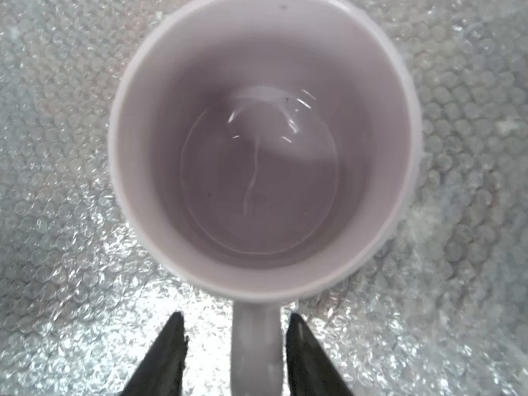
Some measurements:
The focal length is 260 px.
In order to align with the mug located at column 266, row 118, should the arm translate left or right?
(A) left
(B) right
(B) right
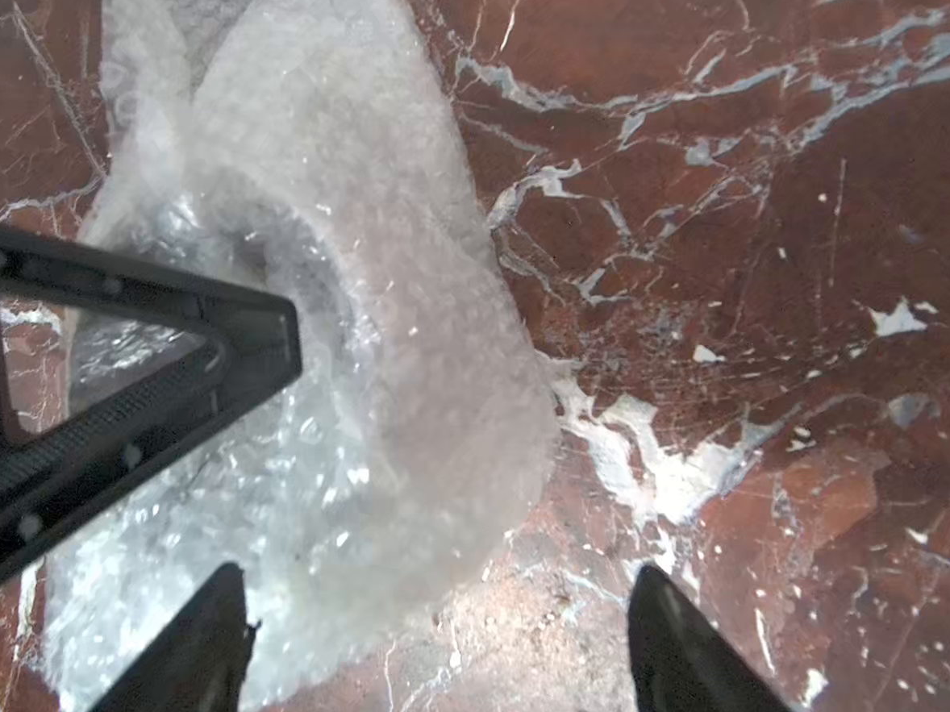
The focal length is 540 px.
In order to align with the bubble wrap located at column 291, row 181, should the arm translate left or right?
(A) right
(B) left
(B) left
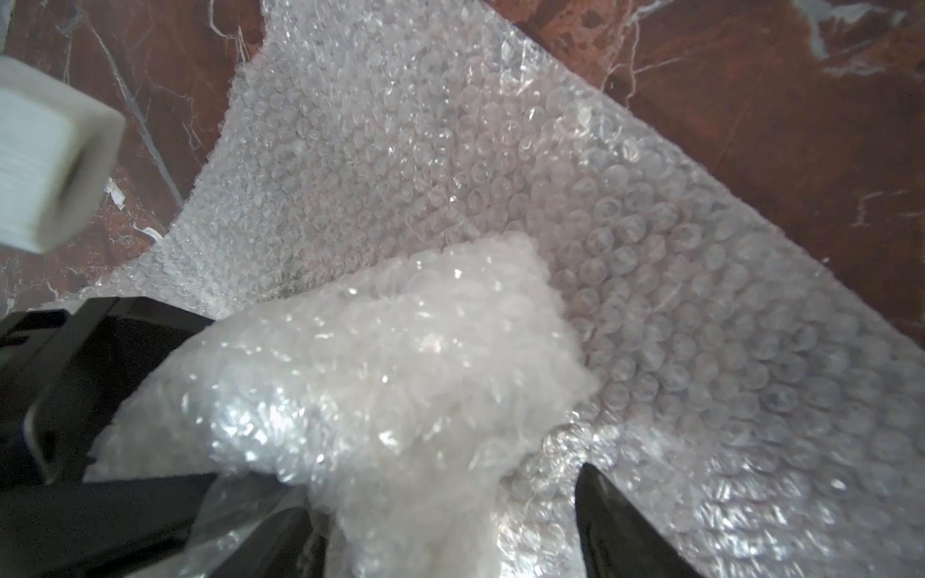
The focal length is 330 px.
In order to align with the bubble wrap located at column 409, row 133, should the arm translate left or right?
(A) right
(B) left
(B) left
